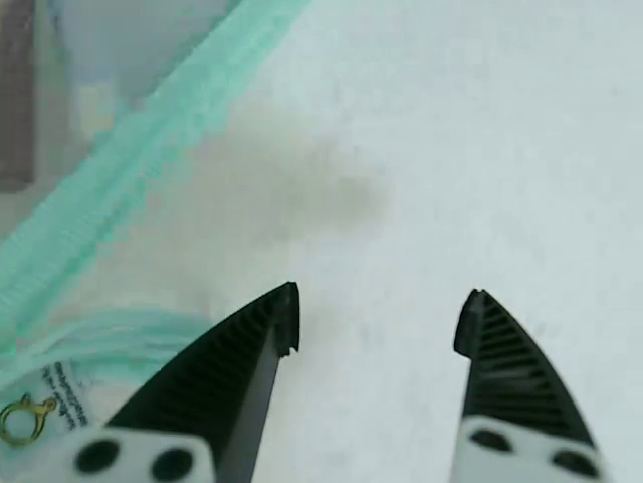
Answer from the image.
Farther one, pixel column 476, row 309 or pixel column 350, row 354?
Pixel column 350, row 354.
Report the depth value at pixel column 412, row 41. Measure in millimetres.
175 mm.
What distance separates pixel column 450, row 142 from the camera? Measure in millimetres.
179 mm.
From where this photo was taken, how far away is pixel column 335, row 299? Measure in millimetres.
174 mm.
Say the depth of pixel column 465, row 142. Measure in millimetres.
180 mm.
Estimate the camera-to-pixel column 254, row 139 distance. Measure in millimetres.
172 mm.
